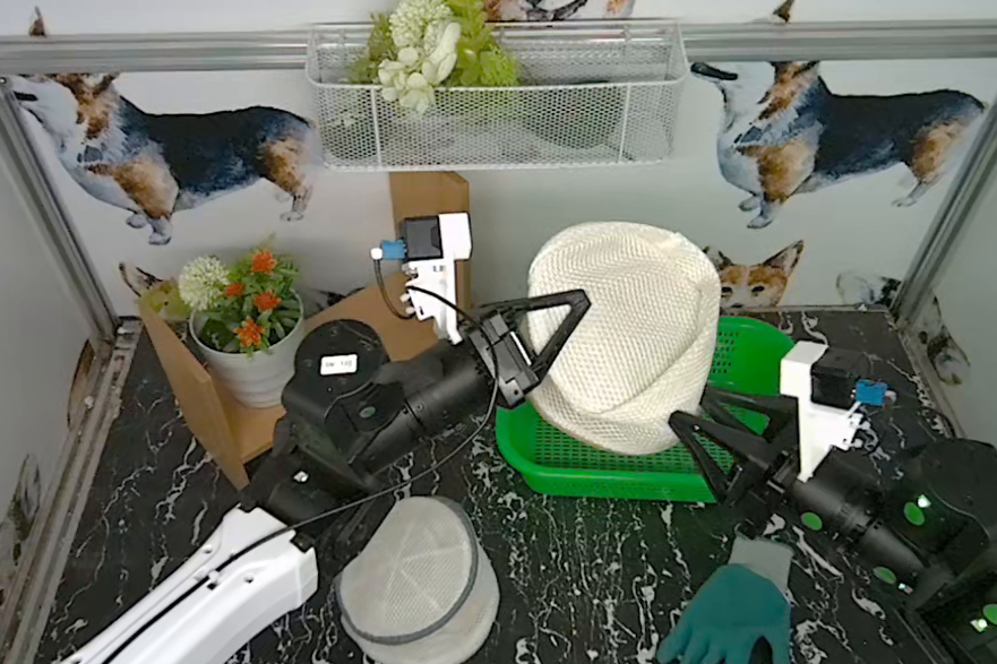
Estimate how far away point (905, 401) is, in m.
1.150
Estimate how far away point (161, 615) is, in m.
0.478
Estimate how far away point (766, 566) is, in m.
0.968
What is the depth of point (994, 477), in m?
0.517
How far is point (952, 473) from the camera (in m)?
0.517
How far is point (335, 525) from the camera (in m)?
0.540
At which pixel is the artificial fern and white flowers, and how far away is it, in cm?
(428, 39), 80.7 cm
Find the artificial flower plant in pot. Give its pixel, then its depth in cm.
(247, 302), 94.4 cm
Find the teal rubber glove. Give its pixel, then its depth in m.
(744, 604), 0.950 m
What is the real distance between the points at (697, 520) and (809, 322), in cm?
40.2
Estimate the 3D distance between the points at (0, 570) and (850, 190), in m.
1.170
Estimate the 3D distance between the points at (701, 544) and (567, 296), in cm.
50.0
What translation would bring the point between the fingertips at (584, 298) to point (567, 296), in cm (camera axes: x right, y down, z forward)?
-1.4, 0.0, -0.9
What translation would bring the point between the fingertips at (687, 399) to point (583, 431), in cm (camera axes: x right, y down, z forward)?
-7.4, 2.8, 5.5
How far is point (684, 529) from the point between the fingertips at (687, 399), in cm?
39.3
